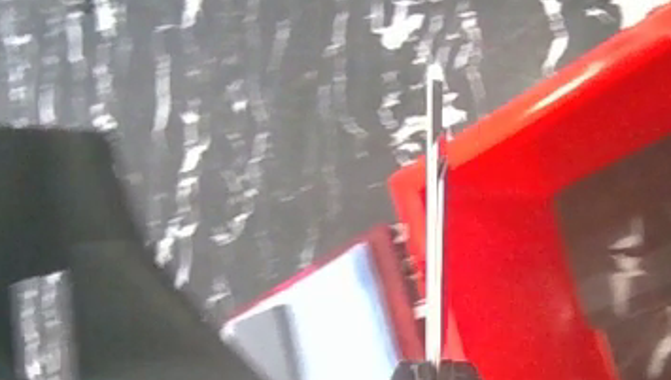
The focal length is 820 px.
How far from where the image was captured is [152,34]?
22.89 inches

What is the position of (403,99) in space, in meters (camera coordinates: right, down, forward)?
(0.033, -0.042, 0.388)

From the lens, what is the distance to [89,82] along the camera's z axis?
657 millimetres

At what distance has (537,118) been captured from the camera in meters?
0.233

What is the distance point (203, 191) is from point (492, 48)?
244 mm

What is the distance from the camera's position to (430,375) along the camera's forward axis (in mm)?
127

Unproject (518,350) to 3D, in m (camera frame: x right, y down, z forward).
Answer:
(0.062, 0.054, 0.266)

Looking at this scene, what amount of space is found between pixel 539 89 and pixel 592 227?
0.082m

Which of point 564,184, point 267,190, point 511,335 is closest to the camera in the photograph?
point 511,335

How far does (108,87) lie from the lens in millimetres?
634

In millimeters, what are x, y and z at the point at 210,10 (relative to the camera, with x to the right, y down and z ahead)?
(-73, -107, 522)

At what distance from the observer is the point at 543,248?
0.296 metres

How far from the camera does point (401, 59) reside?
389mm

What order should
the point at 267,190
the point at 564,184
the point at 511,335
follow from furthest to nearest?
1. the point at 267,190
2. the point at 564,184
3. the point at 511,335

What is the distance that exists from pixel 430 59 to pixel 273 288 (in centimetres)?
16.7

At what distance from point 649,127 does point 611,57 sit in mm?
61

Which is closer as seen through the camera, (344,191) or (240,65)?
(344,191)

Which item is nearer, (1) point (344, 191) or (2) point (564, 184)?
(2) point (564, 184)

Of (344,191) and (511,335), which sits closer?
(511,335)

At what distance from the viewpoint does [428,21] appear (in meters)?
0.376

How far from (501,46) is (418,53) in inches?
1.95

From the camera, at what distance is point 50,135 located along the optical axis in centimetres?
29.5

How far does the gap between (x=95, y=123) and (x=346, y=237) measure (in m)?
0.303
